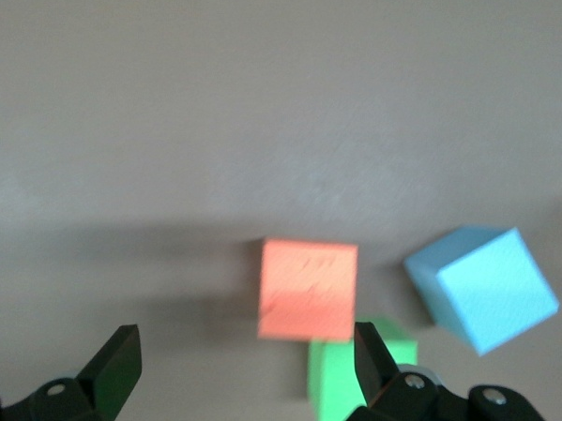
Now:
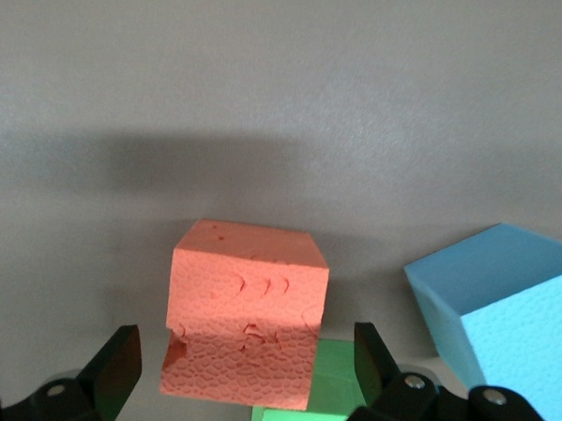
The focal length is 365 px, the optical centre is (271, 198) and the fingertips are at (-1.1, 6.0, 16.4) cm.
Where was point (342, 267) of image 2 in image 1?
[361, 264]
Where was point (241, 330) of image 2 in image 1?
[307, 290]
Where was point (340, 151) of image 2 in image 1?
[350, 187]
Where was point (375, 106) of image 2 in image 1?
[371, 157]
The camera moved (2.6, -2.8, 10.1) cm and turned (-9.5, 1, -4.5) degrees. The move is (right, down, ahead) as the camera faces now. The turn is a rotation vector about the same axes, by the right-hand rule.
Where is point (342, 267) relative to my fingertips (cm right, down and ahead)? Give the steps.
Match in image 1: (361, 264)
Lens distortion: small
With the camera's turn undone = (361, 264) rotated by (9.5, -1, 4.5) degrees = (350, 209)
Shift in y = 209 − 267 = -58 px
Pixels from centre = 209 − 198 = 11 px
Depth = (focal length × move down − pixels from centre × move ahead) ÷ shift = (365 × (-2.8) − 11 × 10.1) ÷ (-58) = (-1022 − 111.1) ÷ (-58) = -1133.1 ÷ (-58) = 19.5 cm
Right of the camera = (x − centre x) × depth ÷ focal length = (342 − 271) × 19.5 ÷ 365 = 3.8 cm
Down from the camera = (y − centre y) × depth ÷ focal length = (267 − 198) × 19.5 ÷ 365 = 3.7 cm
From the fingertips = (right, down, depth) − fingertips = (3.8, 3.7, 19.5) − (-1.1, 6.0, 16.4) = (4.9, -2.3, 3.1) cm
Would closing now pinch that exact spot? no
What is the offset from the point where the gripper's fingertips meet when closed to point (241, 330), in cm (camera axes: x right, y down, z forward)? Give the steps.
Match in image 1: (307, 290)
Lens distortion: small
With the camera's turn undone = (307, 290) rotated by (9.5, -1, 4.5) degrees = (295, 230)
Shift in y = 230 − 330 = -100 px
Pixels from centre = 230 − 198 = 32 px
Depth = (focal length × move down − pixels from centre × move ahead) ÷ shift = (365 × (-2.8) − 32 × 10.1) ÷ (-100) = (-1022 − 323.2) ÷ (-100) = -1345.2 ÷ (-100) = 13.5 cm
Right of the camera = (x − centre x) × depth ÷ focal length = (241 − 271) × 13.5 ÷ 365 = -1.1 cm
Down from the camera = (y − centre y) × depth ÷ focal length = (330 − 198) × 13.5 ÷ 365 = 4.9 cm
From the fingertips = (right, down, depth) − fingertips = (-1.1, 4.9, 13.5) − (-1.1, 6.0, 16.4) = (0.0, -1.1, -2.9) cm
Would closing now pinch that exact spot? maybe
